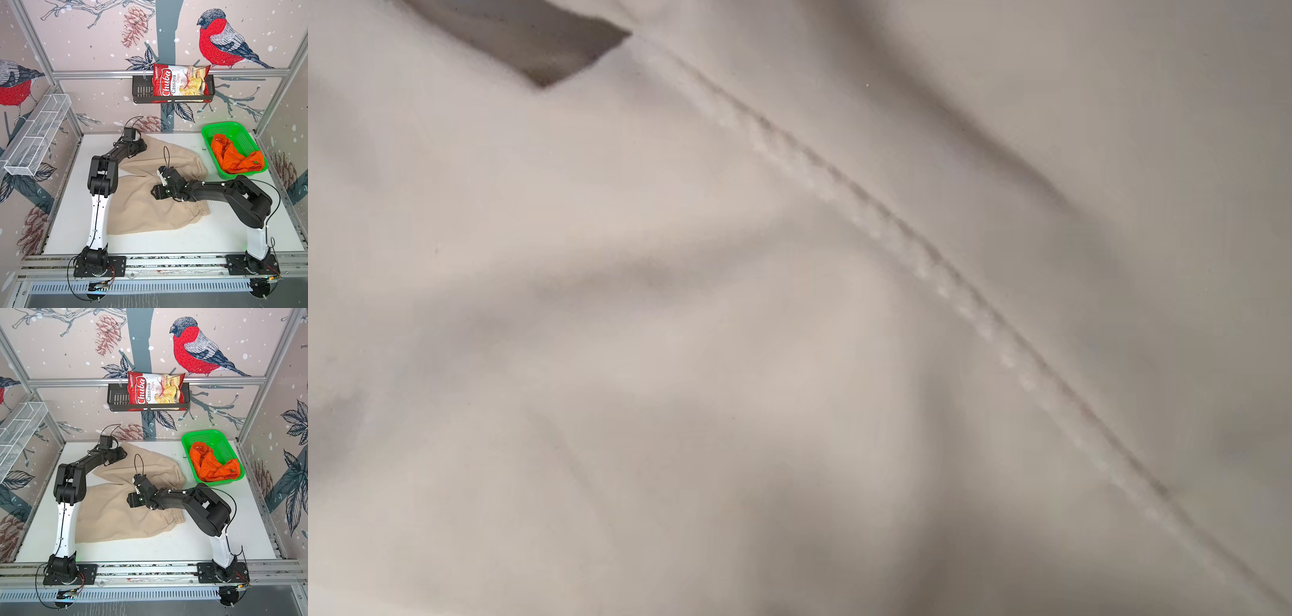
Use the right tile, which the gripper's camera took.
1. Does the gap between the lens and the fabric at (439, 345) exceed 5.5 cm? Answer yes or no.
yes
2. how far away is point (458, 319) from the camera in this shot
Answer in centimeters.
12.5 cm
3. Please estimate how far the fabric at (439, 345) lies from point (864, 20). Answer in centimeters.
7.9 cm
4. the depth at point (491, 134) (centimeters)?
12.6 cm
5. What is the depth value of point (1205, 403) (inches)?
3.9 in
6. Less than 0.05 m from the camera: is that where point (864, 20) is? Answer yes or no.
no
